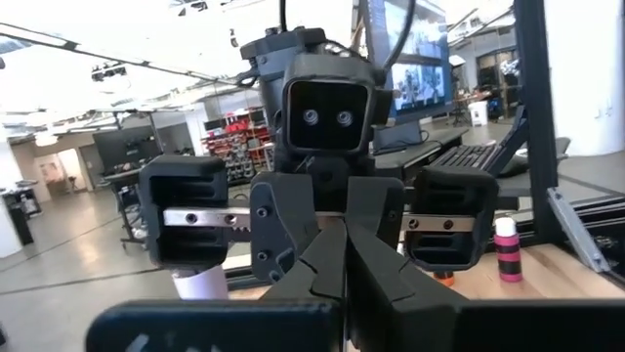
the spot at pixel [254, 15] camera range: 507.3 cm
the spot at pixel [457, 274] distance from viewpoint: 55.3 cm
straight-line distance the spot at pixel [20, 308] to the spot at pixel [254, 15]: 473.6 cm
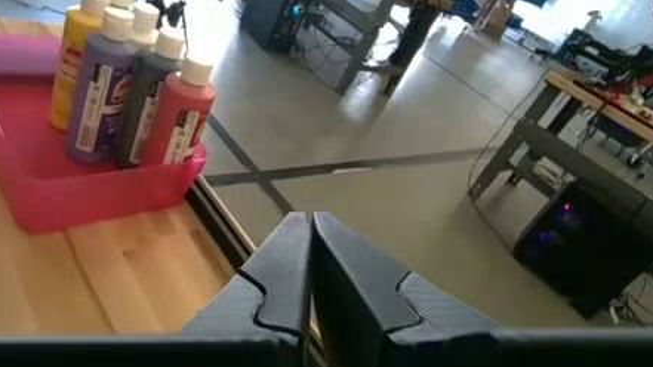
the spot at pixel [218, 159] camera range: 212.9 cm
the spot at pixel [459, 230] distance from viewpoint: 258.7 cm
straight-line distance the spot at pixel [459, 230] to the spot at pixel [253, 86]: 143.5 cm
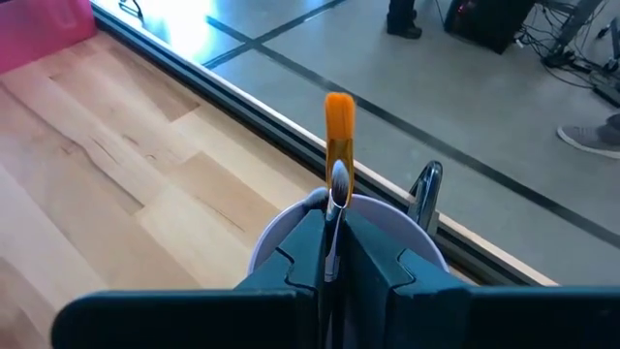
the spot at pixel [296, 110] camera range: 160.9 cm
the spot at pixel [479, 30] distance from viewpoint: 213.3 cm
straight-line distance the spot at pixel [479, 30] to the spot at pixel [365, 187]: 236.9 cm
